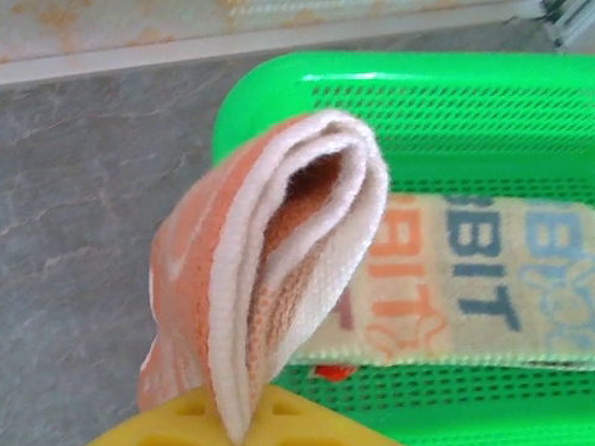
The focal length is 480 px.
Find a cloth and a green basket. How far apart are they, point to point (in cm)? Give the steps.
Cloth: at (471, 280), depth ~ 33.4 cm
Green basket: at (529, 442), depth ~ 29.1 cm
Offset in the image plane ~ 9.7 cm
Depth offset = 33.4 - 29.1 = 4.3 cm
Straight-line distance = sqrt(offset in the image plane**2 + depth offset**2) = sqrt(9.7**2 + 4.3**2) = 10.6 cm
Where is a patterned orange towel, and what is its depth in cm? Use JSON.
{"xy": [248, 232], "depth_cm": 7.7}
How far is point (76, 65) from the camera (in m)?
0.40
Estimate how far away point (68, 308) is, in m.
0.33
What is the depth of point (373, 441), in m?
0.07
